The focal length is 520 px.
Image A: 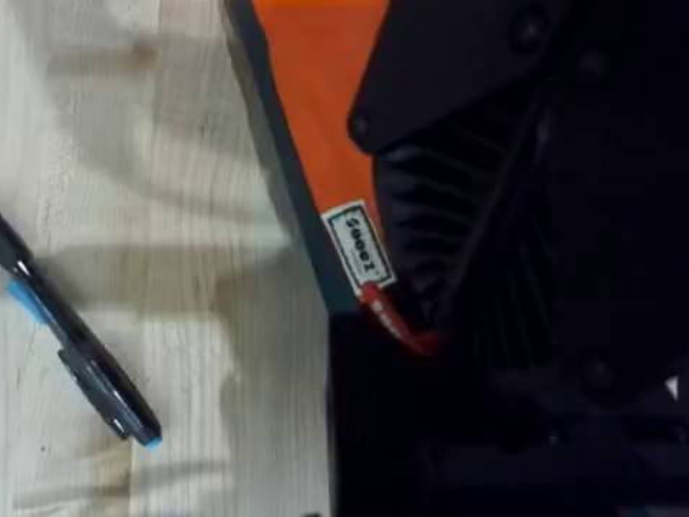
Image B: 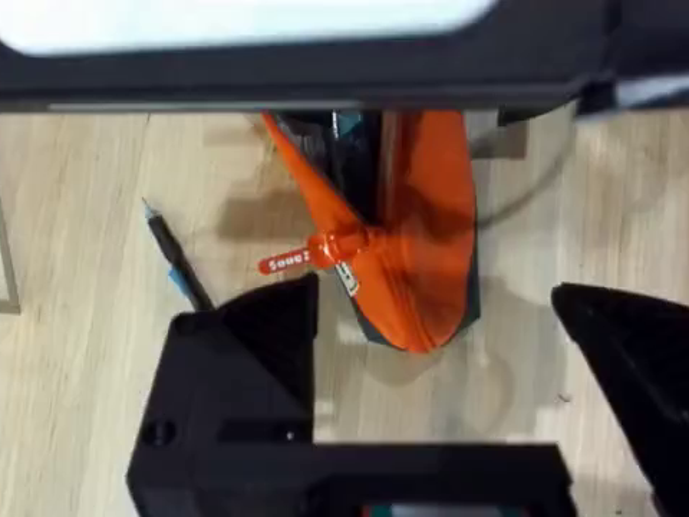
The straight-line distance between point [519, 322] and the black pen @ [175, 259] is 0.238 metres.
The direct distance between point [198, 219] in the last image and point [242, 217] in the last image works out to 0.032 metres.
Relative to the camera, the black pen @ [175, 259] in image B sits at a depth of 0.362 metres.
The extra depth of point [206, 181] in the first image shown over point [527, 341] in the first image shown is 0.137 metres.
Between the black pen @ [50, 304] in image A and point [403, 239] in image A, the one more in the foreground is point [403, 239] in image A.
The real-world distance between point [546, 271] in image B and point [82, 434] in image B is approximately 0.337 metres.
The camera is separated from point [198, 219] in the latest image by 0.374 metres.
